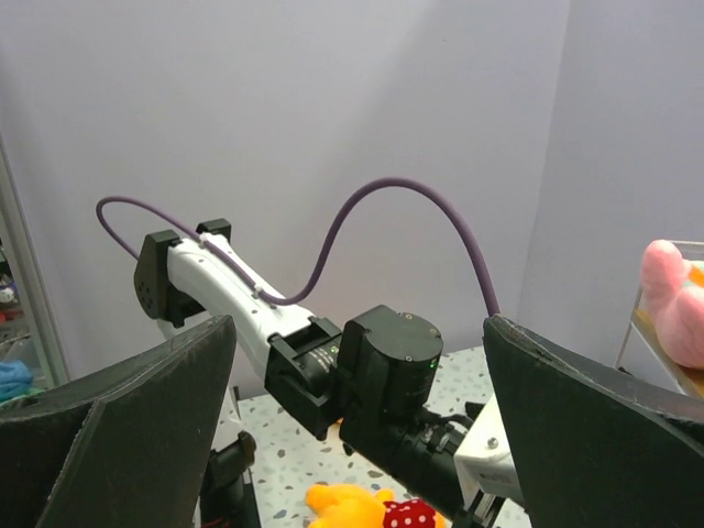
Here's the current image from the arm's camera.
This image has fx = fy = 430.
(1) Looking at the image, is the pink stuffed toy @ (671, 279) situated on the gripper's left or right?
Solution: right
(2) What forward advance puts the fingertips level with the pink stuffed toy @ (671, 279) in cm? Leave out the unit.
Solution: 11.0
